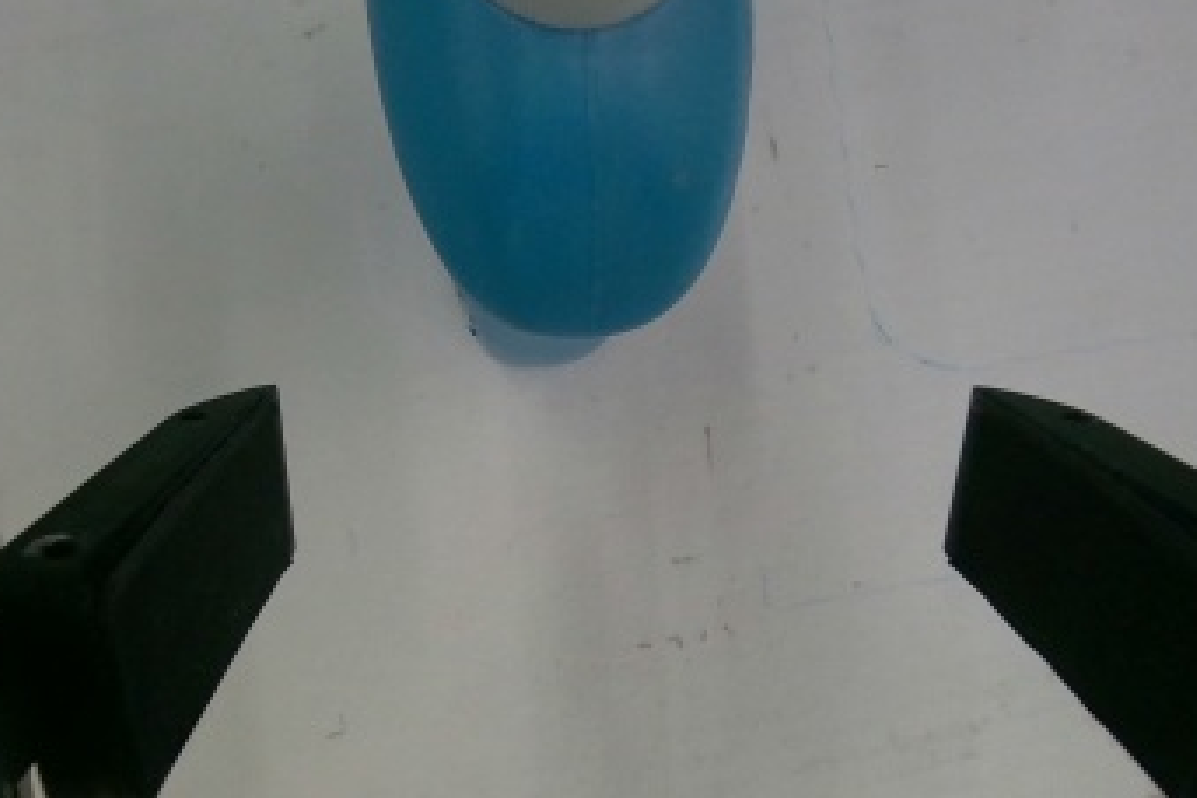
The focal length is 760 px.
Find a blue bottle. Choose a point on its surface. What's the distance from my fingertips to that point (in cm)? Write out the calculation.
Where the fingertips would meet: at (608, 421), depth ≈ 11.2 cm
Blue bottle: at (568, 68), depth ≈ 9.3 cm
Ahead = object depth − fingertip depth = 9.3 − 11.2 = -1.9 cm
Right of the fingertips ≈ -0.6 cm
Down from the fingertips ≈ -4.4 cm
Distance = √(ahead² + right² + down²) = √((-1.9)² + (-0.6)² + (-4.4)²) = 4.8 cm
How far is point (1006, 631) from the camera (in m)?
0.27
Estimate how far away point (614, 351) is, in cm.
25.9
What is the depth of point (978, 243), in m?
0.27
